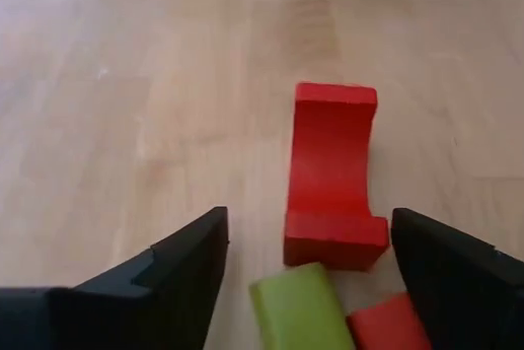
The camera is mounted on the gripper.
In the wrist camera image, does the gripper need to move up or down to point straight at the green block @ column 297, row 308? Down.
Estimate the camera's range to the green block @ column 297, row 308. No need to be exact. 97 mm.
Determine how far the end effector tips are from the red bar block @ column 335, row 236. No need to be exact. 14 mm.
